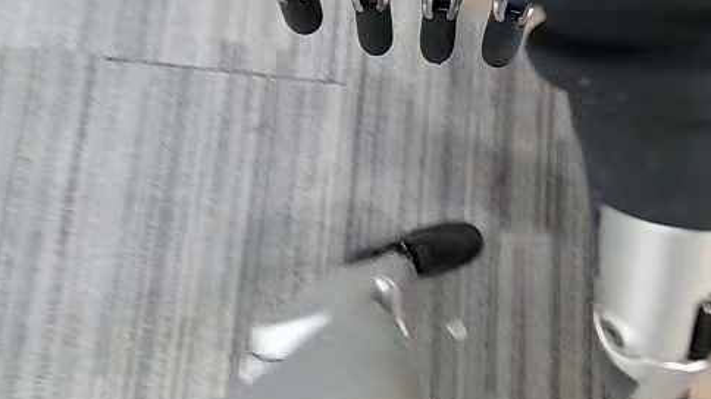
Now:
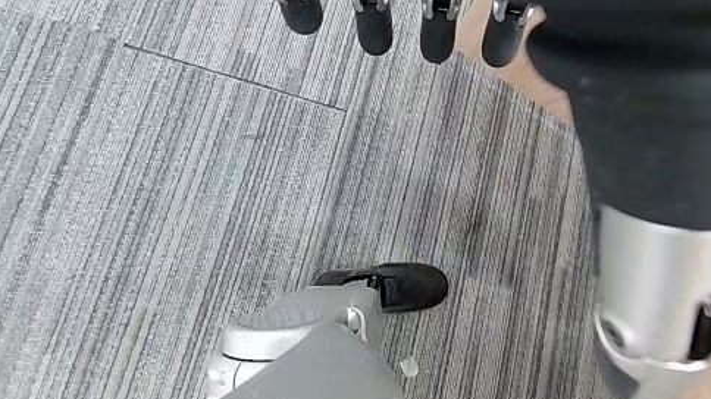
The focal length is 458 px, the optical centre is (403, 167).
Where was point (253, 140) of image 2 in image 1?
[257, 131]
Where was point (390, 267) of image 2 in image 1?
[419, 234]
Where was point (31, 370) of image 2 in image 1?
[86, 394]
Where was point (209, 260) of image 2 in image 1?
[235, 258]
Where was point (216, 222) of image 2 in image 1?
[235, 220]
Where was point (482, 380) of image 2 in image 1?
[534, 330]
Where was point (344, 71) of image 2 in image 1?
[338, 43]
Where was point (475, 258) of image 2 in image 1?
[506, 211]
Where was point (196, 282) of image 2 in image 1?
[227, 282]
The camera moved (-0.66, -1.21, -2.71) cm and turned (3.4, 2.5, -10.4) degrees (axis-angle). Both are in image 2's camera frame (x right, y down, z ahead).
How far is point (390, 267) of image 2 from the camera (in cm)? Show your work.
Match in image 1: (419, 234)
Lens distortion: small
Corrected for the turn = (419, 234) rotated by (-3.4, -2.5, 10.4) degrees = (384, 262)
Shift in x = 384 - 390 = -6 px, too small to triangulate
Depth ≈ 63.0 cm
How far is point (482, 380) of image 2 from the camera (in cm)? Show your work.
Match in image 1: (534, 330)
Lens distortion: small
Corrected for the turn = (534, 330) rotated by (-3.4, -2.5, 10.4) degrees = (481, 379)
Shift in x = 481 - 482 = -1 px, too small to triangulate
Depth ≈ 65.2 cm
